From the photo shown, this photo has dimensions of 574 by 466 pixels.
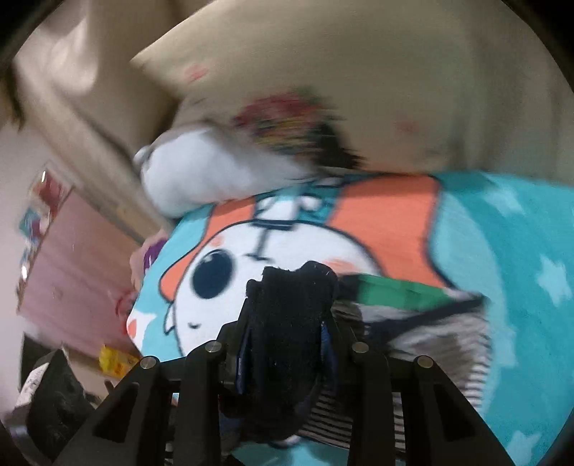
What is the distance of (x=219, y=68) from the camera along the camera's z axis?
155 mm

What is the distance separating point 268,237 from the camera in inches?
12.40

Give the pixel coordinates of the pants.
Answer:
(291, 315)

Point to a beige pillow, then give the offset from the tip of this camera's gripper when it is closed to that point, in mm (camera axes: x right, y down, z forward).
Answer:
[359,90], offset (61, -165, 12)

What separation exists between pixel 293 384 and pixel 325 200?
0.248 m

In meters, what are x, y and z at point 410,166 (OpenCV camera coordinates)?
(0.154, -0.097, 0.223)

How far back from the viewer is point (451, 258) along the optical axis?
166 mm

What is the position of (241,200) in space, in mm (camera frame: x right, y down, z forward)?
(-83, -90, 421)

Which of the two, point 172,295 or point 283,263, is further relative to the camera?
point 172,295

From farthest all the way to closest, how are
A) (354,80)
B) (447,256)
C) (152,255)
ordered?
(152,255) → (447,256) → (354,80)

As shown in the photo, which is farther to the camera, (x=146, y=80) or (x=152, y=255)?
(x=152, y=255)

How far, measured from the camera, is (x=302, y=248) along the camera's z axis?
0.884 feet

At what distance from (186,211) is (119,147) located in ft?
0.872

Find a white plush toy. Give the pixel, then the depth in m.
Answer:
(201, 172), 0.334 m

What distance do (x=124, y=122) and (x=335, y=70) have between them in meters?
0.464

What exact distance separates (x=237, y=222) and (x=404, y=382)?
0.356 metres

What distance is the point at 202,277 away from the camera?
343mm

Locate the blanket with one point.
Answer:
[502,233]

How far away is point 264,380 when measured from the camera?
0.080 m

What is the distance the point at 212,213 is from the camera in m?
0.453

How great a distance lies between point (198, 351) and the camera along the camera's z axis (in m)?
0.073
